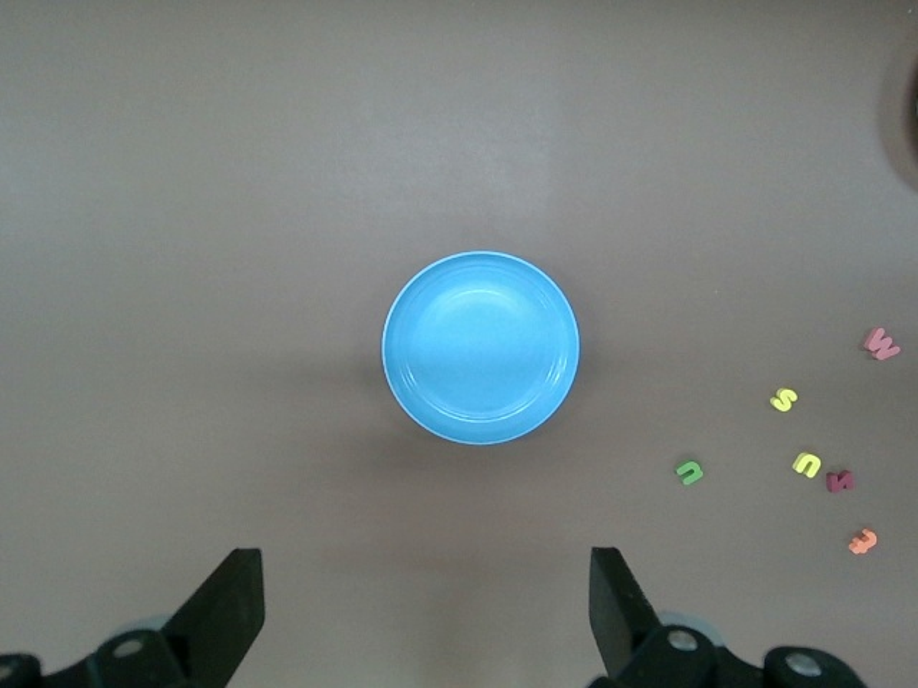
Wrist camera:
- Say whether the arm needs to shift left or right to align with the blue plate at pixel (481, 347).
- right
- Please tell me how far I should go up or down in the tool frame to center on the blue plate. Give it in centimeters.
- 2.9 centimeters up
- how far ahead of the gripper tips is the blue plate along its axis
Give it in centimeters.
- around 41.6 centimeters
